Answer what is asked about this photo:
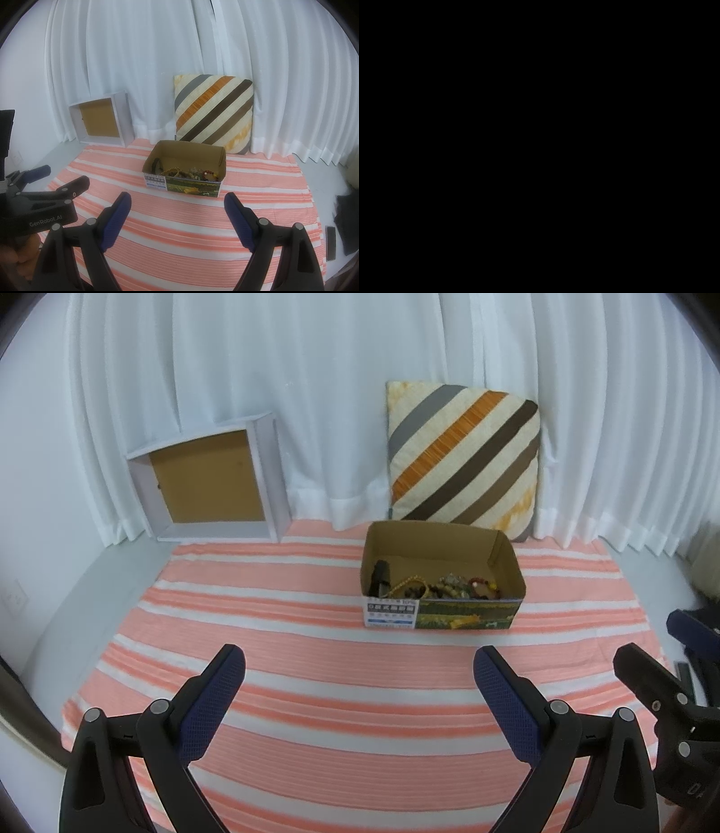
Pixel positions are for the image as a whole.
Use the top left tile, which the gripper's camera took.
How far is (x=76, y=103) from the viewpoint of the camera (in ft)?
2.16

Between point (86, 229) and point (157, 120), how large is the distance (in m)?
0.66

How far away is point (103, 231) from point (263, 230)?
0.322 ft

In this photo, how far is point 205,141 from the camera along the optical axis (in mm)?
644

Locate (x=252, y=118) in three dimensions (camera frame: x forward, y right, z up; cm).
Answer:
(57.9, 36.7, 17.3)

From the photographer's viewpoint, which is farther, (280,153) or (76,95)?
(76,95)

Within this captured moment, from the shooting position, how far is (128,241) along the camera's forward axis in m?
0.33

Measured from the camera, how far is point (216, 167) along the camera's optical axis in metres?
0.58

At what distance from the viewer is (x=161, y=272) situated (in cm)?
25.8

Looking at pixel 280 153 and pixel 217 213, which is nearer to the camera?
pixel 217 213

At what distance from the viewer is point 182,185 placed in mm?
452

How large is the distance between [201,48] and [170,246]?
2.593 feet

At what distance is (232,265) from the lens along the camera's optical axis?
0.26 meters

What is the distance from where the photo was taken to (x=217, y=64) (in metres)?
0.54

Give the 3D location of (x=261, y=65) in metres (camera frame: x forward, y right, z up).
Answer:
(0.422, 0.367, 0.391)

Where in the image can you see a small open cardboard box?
[222,161]

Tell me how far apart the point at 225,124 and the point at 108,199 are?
1.929 feet

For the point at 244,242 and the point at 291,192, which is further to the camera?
the point at 291,192
